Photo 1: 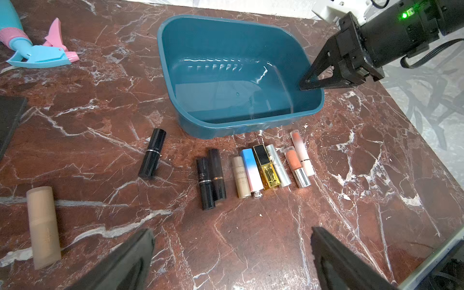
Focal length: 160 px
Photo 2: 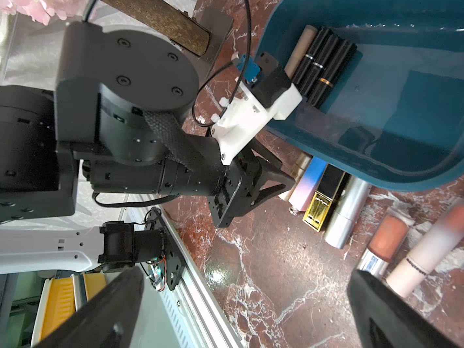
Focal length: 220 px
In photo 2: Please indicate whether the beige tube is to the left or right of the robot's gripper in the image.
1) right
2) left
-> 1
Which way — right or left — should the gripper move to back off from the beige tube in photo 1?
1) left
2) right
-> 2
